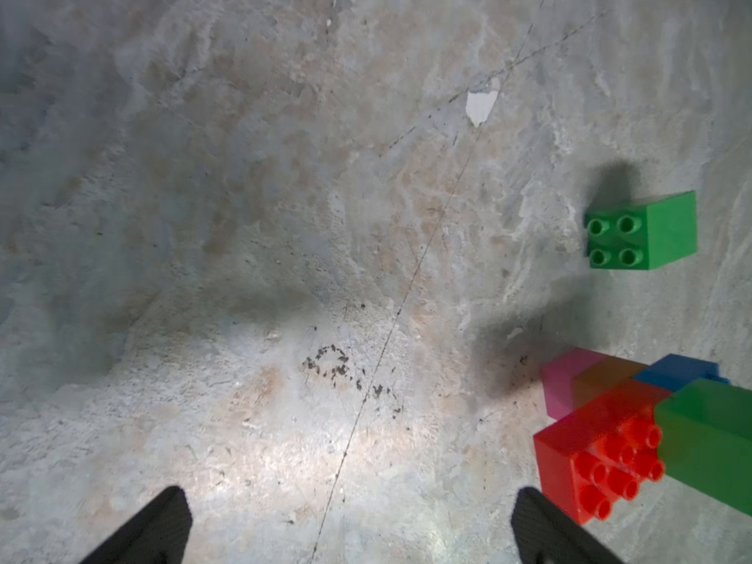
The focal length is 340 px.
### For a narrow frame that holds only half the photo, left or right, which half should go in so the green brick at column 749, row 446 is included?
right

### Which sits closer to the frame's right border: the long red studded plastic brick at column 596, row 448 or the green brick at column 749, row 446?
the green brick

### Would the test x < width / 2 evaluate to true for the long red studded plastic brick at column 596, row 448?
no

